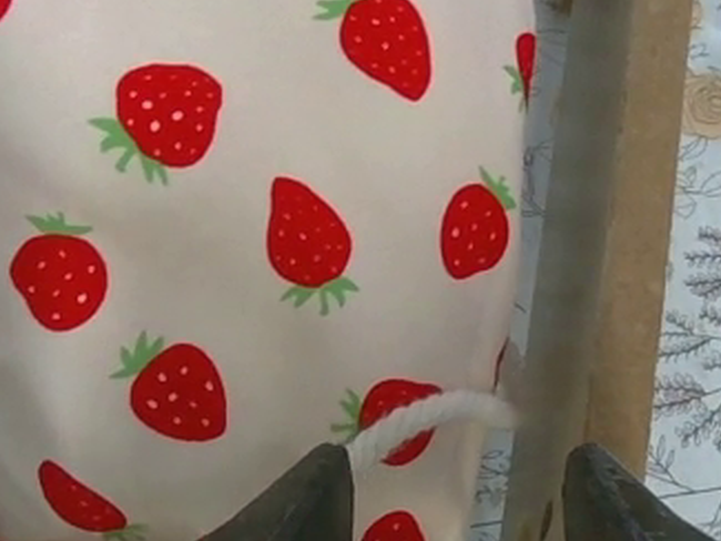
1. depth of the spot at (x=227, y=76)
about 161 mm
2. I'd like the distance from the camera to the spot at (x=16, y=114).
about 155 mm
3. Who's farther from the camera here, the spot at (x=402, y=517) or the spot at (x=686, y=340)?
the spot at (x=686, y=340)
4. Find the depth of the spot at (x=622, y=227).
about 182 mm
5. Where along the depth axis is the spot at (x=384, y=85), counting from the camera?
about 167 mm
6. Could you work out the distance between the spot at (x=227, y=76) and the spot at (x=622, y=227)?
about 78 mm
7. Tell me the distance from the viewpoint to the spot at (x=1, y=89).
about 154 mm
